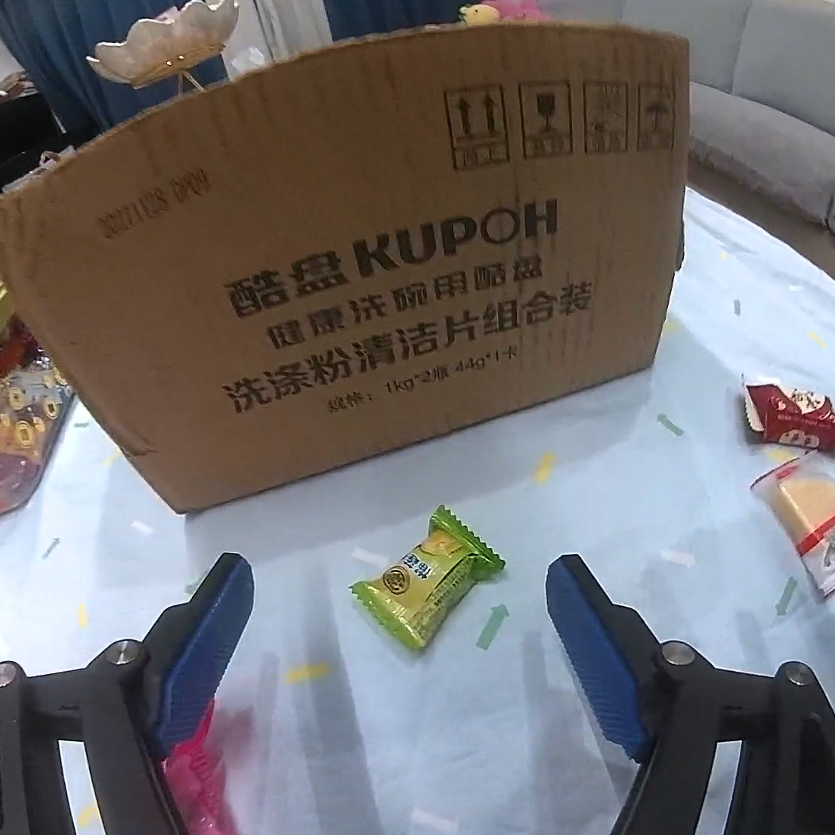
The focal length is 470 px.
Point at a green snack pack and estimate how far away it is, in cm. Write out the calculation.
Pixel: (428, 579)
Opposite edges: (380, 624), (473, 531)
Size in the image = √((473 - 380)² + (624 - 531)²) = 132 px
True size ≈ 4.3 cm
Depth = focal length × true size / size in the image = 470 × 4.3 / 132 = 15.3 cm
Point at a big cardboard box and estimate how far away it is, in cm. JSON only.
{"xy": [373, 287], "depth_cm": 13.3}
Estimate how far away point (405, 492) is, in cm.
17.9
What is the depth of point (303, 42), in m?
1.720
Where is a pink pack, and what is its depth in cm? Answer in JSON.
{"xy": [211, 793], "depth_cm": 10.8}
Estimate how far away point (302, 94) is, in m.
0.087
